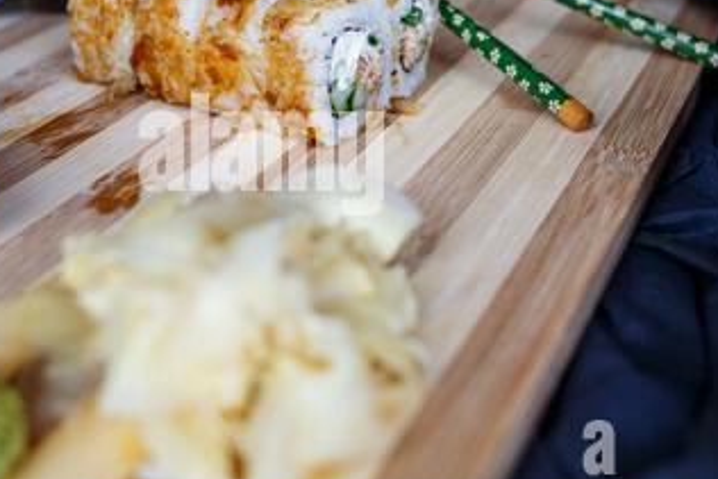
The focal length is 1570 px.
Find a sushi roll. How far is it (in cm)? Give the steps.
Location: (253, 23)
Opposite edges: (71, 5), (426, 41)
Size in pixels = √((426 − 71)² + (41 − 5)²) = 357 px
Real size ≈ 10.9 cm
Depth = focal length × real size / size in pixels = 1570 × 10.9 / 357 = 47.9 cm
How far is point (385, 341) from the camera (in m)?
0.371
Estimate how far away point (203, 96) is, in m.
0.490
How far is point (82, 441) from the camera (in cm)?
37.0
